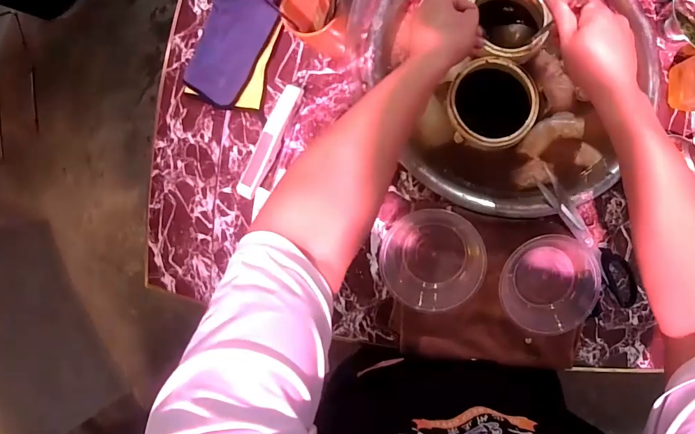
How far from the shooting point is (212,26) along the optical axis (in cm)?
64.4

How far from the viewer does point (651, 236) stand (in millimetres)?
307

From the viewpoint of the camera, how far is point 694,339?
260mm

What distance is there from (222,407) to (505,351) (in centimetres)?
47.9

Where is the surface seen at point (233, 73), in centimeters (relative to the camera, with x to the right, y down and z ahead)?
(-18.8, -22.2, 64.0)

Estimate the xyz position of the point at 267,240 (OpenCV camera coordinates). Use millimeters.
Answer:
(-61, 18, 325)

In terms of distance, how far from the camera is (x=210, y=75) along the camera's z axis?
0.65 metres

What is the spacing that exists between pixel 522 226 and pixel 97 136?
1.91 meters

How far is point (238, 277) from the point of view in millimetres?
307

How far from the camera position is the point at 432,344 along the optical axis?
60.9 centimetres

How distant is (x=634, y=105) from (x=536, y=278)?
31.6cm

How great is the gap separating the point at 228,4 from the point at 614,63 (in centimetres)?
58.0

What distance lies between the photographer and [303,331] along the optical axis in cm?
28.5

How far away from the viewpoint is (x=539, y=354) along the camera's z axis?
1.871 ft

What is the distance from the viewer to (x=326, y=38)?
60.8 cm

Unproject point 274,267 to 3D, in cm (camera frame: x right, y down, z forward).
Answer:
(-5.3, 3.7, 30.7)
